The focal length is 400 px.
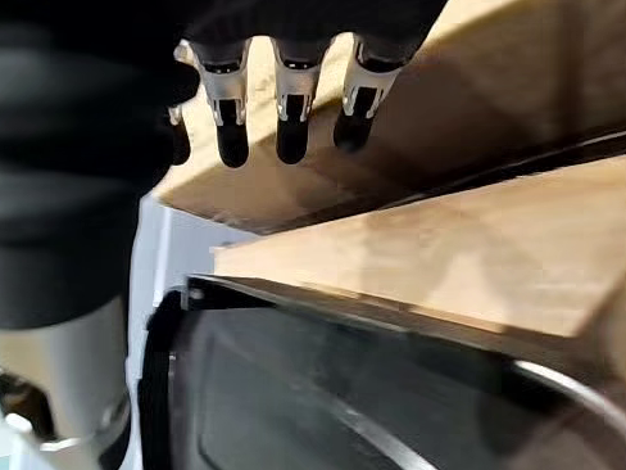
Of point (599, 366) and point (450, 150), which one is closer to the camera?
point (599, 366)

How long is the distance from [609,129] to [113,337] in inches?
7.13

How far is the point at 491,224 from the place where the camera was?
0.155 metres

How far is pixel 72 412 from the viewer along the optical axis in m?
0.077

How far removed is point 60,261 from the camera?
58mm

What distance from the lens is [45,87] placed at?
0.044 m

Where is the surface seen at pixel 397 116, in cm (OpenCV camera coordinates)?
(3.1, -4.5, 15.6)

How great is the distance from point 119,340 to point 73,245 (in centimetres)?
2.7

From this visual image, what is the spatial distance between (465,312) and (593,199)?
0.055 metres

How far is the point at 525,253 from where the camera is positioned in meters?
0.147

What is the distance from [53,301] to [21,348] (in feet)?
0.040

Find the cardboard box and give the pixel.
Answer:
[553, 68]

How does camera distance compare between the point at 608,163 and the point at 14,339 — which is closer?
the point at 14,339

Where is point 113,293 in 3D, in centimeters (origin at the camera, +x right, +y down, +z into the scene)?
(-3.5, 1.0, 6.9)

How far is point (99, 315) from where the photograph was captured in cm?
6.9

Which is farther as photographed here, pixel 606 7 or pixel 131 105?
pixel 606 7

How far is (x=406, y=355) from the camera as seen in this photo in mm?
148

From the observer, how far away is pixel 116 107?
0.050 m
